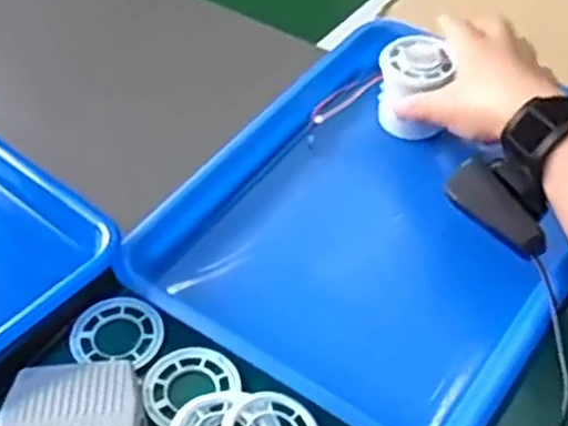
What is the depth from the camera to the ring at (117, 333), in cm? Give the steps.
Edge pixels: (69, 333), (166, 333)
True size across the line of sight ~ 6.0 cm
Size in pixels = 166 - 69 = 97 px
Focal length ~ 770 px
Depth = focal length * true size / size in pixels = 770 * 6.0 / 97 = 47.6 cm
